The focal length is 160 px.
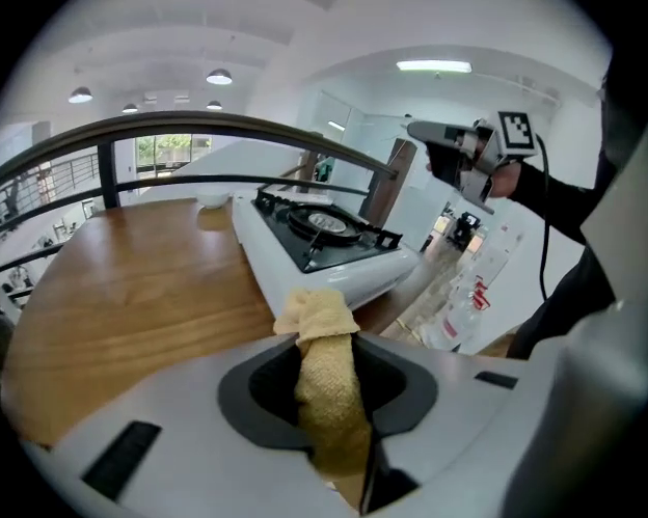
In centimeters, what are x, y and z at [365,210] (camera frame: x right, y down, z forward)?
(31.8, -37.8, 115.8)

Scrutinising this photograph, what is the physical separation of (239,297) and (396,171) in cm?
135.9

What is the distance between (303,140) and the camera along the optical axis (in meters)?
0.579

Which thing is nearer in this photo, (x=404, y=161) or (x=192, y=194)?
(x=404, y=161)

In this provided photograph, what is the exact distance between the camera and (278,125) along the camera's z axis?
0.487 m

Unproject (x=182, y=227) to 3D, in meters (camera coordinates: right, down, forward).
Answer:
(-0.320, -0.069, 0.277)

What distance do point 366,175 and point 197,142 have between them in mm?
5481

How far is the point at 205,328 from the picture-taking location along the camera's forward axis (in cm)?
14.2

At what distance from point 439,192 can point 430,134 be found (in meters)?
3.053

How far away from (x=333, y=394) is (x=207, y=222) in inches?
16.35

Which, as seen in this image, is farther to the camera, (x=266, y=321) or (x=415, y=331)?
(x=415, y=331)

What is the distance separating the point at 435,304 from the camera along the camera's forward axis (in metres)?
1.550

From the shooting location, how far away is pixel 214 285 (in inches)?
7.61

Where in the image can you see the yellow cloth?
[320, 314]

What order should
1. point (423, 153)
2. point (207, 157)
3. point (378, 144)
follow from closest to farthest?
point (207, 157)
point (423, 153)
point (378, 144)

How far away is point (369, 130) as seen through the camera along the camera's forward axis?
3.046 m

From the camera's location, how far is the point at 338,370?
0.251 feet

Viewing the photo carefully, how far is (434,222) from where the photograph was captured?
2488 millimetres
